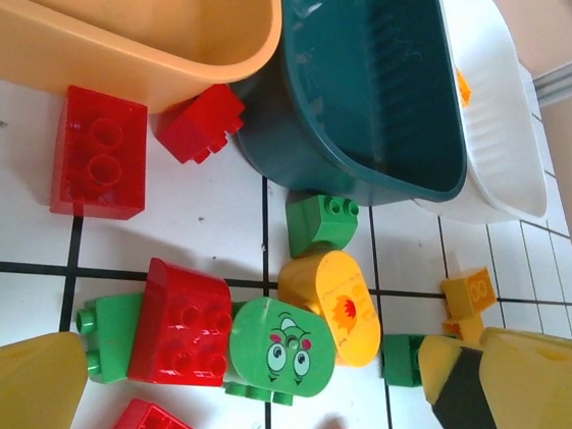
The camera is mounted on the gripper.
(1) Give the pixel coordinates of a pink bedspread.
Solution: There isn't a pink bedspread in this view.
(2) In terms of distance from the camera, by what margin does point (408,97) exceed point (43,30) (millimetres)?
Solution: 198 mm.
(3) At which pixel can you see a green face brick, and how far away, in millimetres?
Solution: (279,342), 182 mm
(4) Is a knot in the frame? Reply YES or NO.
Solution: NO.
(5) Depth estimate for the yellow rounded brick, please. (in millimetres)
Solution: 212 mm.
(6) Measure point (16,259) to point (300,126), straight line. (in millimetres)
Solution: 127 mm.
